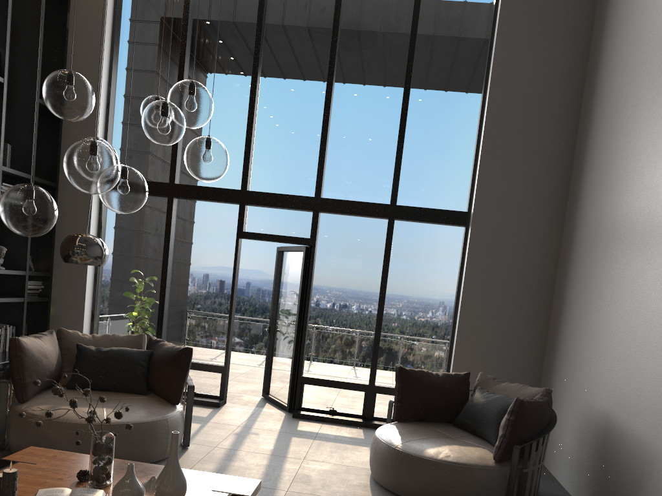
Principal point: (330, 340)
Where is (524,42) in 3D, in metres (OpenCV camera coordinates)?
(2.01, -3.09, 5.88)

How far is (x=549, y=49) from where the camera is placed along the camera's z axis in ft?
19.2

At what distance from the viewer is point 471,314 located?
615 centimetres

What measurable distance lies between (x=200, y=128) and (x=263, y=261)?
58.3 ft

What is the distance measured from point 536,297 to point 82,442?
4.62 m

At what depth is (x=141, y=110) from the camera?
9.84ft

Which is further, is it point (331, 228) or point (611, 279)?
point (331, 228)

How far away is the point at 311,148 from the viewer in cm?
646

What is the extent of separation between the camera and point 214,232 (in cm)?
665

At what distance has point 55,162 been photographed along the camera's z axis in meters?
6.46

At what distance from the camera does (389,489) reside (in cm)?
438

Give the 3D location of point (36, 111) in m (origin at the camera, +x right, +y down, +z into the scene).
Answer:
(-3.12, -2.42, 5.99)

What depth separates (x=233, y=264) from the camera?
6.66 m

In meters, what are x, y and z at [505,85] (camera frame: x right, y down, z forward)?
(1.83, -2.67, 5.93)

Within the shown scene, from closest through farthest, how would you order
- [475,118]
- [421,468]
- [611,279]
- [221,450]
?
[421,468] → [611,279] → [221,450] → [475,118]

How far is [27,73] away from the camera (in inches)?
235

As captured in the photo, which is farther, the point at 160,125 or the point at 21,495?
the point at 21,495

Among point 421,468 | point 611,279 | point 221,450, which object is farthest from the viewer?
point 221,450

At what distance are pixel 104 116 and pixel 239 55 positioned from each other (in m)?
1.71

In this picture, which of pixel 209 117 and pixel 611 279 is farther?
pixel 611 279

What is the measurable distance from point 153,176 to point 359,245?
8.45 feet

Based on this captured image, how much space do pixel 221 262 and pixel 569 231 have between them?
3.84m

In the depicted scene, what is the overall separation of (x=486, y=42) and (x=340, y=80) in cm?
163
